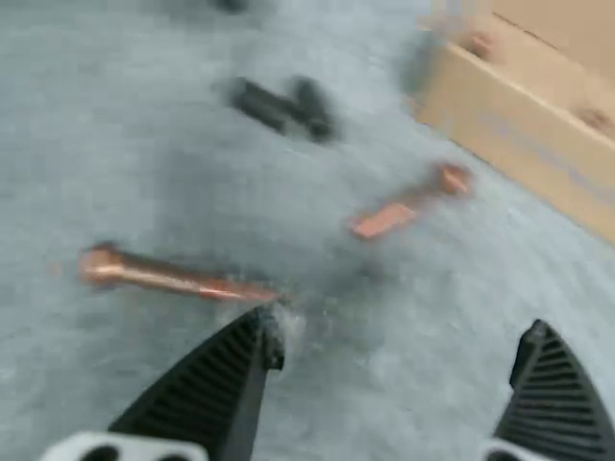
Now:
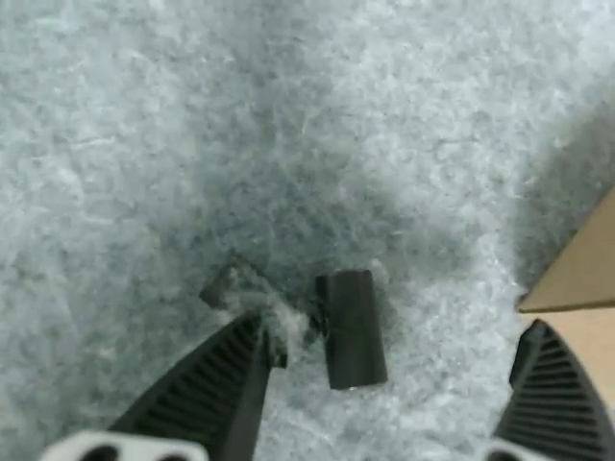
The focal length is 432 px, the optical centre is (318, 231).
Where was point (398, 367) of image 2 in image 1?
[349, 136]
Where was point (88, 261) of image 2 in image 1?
[169, 87]
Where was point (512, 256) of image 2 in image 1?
[403, 90]
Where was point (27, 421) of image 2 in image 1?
[145, 153]
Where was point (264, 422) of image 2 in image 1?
[278, 157]
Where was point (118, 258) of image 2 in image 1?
[185, 86]
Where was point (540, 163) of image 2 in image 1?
[410, 52]
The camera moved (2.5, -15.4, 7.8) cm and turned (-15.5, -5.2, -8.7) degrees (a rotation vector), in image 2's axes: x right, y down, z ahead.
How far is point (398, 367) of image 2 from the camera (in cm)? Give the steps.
In image 1: (349, 136)
Lens distortion: small
Without the rotation = (349, 136) rotated by (15.5, 5.2, 8.7) degrees = (420, 10)
Parallax in y = 10 - 367 = -357 px
Pixels from centre = 10 - 231 = -221 px
Depth = (focal length × move down - pixels from centre × move ahead) / parallax = (432 × (-15.4) - (-221) × 7.8) / (-357) = (-6652.8 - (-1723.8)) / (-357) = -4929 / (-357) = 13.8 cm
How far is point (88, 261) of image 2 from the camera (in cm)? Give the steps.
In image 1: (169, 87)
Lens distortion: small
Without the rotation = (169, 87) rotated by (15.5, 5.2, 8.7) degrees = (229, -75)
Parallax in y = -75 - 261 = -336 px
Pixels from centre = -75 - 231 = -306 px
Depth = (focal length × move down - pixels from centre × move ahead) / parallax = (432 × (-15.4) - (-306) × 7.8) / (-336) = (-6652.8 - (-2386.8)) / (-336) = -4266 / (-336) = 12.7 cm
